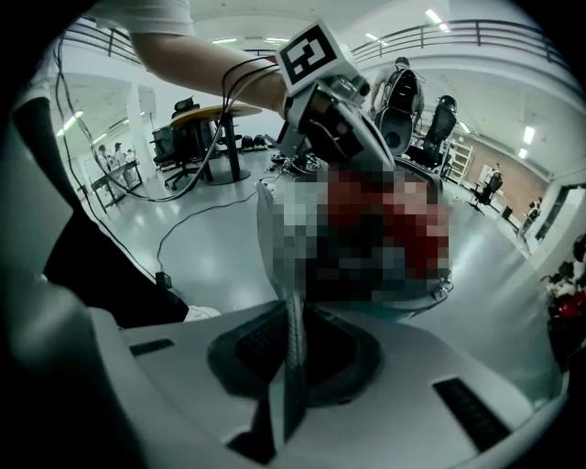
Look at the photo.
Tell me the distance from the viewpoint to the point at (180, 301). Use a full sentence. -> From the viewpoint of this photo, the point at (180, 301) is 33.7 centimeters away.
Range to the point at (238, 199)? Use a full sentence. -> The point at (238, 199) lies at roughly 110.8 centimeters from the camera.
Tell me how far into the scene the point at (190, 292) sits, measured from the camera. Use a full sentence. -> The point at (190, 292) appears at a camera distance of 47.5 centimeters.
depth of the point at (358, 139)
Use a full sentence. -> The camera sees the point at (358, 139) at a depth of 12.0 centimeters.
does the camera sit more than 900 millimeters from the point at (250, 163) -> Yes.
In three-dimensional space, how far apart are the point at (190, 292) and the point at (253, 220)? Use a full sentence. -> A straight line from the point at (190, 292) to the point at (253, 220) would be 54.4 centimeters long.
